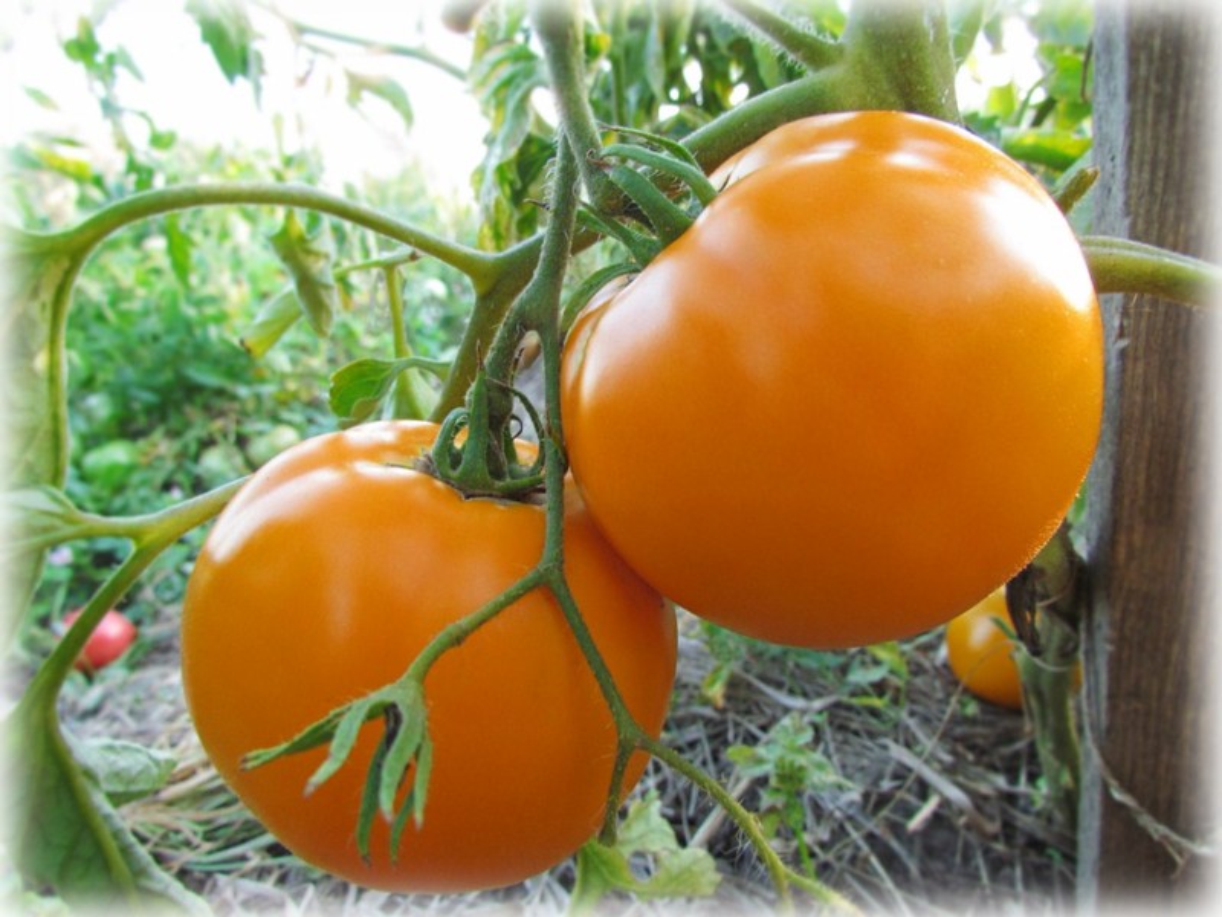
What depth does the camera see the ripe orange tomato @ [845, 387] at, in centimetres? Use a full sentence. The image puts the ripe orange tomato @ [845, 387] at a depth of 19.1 cm.
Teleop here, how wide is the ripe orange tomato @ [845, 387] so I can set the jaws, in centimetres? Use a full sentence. The span of the ripe orange tomato @ [845, 387] from edge to edge is 7.5 cm.
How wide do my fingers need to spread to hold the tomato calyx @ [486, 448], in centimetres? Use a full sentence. From the image, the width of the tomato calyx @ [486, 448] is estimated at 2.1 cm.
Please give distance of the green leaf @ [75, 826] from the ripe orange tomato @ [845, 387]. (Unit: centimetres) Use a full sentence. A straight line from the green leaf @ [75, 826] to the ripe orange tomato @ [845, 387] would be 17.5 cm long.
